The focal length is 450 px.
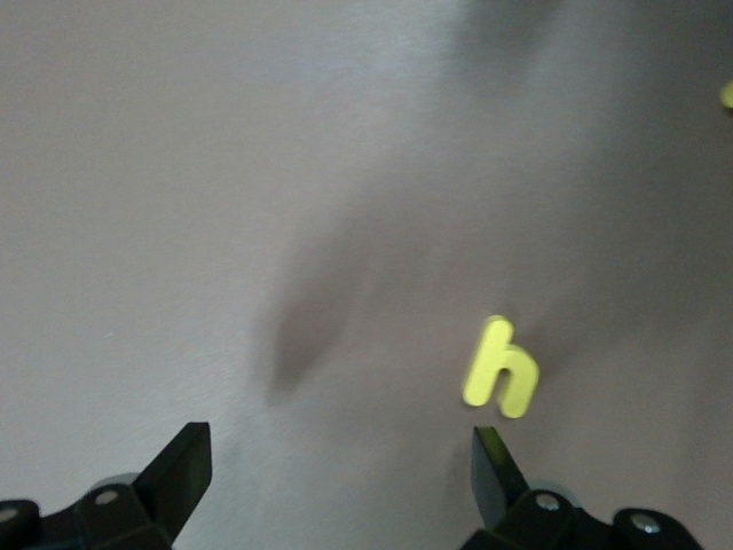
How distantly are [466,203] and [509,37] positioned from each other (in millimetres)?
59

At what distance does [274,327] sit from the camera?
0.173 m

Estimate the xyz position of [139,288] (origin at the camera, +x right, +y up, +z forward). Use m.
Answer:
(-0.092, -0.003, 0.176)

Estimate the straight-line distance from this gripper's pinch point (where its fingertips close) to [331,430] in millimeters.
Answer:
13

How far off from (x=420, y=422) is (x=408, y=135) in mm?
109

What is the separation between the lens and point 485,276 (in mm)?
165

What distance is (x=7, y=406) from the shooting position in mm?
187

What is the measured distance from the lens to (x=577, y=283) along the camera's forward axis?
6.40 inches

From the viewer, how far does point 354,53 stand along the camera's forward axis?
16.0cm

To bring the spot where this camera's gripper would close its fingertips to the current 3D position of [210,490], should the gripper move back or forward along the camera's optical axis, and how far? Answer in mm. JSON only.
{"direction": "forward", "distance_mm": 19}

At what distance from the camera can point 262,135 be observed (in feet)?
0.544

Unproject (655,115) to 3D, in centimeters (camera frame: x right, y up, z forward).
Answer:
(10.0, 5.8, 15.4)

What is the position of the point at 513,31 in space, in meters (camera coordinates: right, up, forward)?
(0.050, 0.087, 0.155)

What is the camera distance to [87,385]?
7.19 inches

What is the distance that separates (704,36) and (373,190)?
0.124 m

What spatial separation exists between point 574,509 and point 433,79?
0.458 feet

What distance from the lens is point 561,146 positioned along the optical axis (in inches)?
6.21

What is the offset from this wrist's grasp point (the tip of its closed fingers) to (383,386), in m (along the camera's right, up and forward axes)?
(0.015, 0.021, 0.008)

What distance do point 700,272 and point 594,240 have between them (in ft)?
0.129

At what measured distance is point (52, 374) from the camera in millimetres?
183

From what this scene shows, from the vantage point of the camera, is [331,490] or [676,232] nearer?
[676,232]

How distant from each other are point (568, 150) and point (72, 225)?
0.629 feet

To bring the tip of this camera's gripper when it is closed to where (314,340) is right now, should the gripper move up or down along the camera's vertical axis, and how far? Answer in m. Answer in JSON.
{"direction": "up", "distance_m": 0.039}
